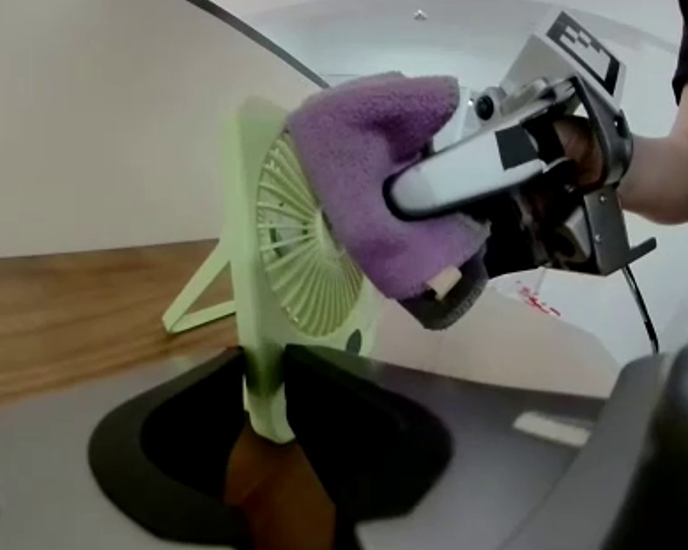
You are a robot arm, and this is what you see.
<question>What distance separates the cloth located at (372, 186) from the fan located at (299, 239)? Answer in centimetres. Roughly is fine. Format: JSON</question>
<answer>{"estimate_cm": 4}</answer>
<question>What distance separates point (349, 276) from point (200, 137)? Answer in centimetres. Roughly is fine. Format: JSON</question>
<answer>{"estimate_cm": 22}</answer>
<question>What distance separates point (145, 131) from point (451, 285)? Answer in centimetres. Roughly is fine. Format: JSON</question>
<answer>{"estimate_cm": 26}</answer>
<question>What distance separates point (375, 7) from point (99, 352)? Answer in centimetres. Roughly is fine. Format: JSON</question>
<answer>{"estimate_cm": 276}</answer>
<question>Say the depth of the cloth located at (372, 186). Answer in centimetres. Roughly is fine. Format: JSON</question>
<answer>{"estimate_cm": 12}</answer>
